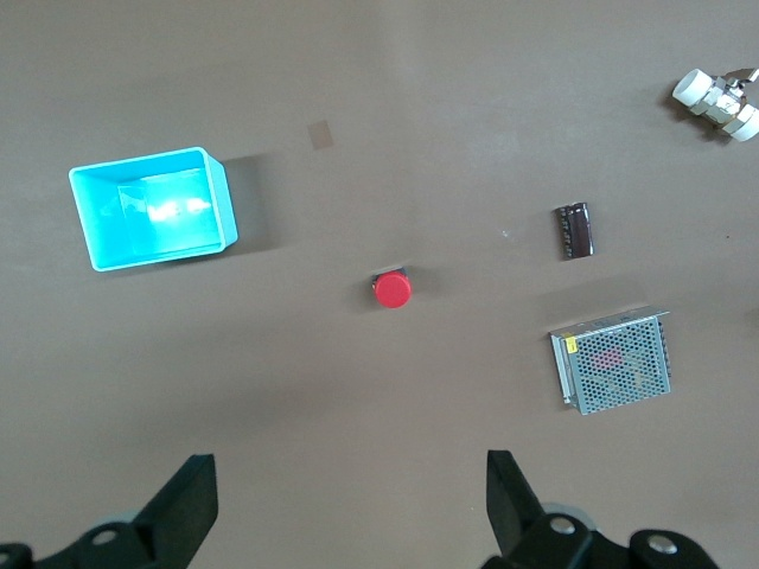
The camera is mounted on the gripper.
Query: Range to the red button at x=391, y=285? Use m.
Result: About 0.488 metres.
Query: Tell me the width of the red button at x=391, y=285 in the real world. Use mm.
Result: About 39 millimetres.
